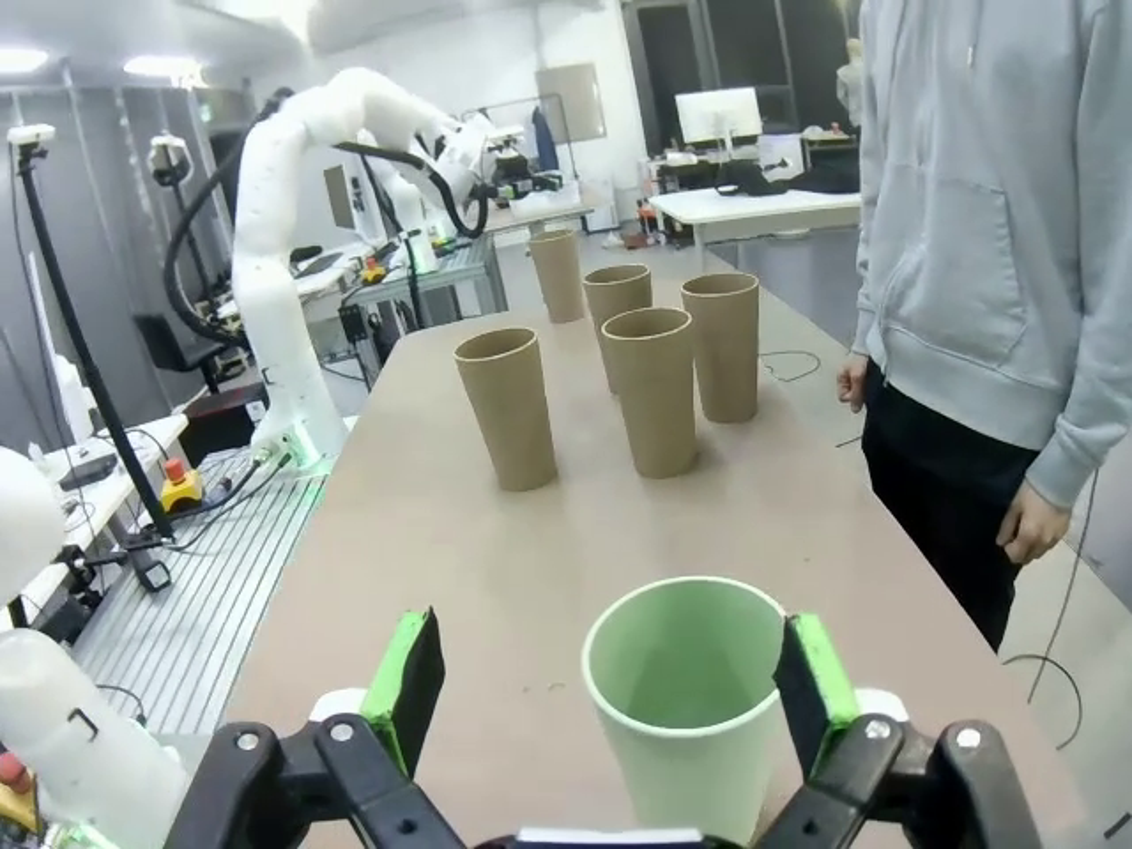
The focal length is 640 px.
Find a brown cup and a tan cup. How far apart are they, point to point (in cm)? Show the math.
Brown cup: pixel (720, 301), depth: about 65.0 cm
Tan cup: pixel (497, 361), depth: about 60.4 cm
Offset across the image: about 24.0 cm
Depth offset = 65.0 - 60.4 = 4.6 cm
Straight-line distance = sqrt(offset across the image^2 + depth offset^2) = sqrt(24.0^2 + 4.6^2) = 24.4 cm
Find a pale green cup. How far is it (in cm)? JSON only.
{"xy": [681, 655], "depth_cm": 30.0}
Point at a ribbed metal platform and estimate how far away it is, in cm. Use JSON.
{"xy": [174, 644], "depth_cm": 76.2}
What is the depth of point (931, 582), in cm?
44.9
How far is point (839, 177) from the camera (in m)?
2.068
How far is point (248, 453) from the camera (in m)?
1.262
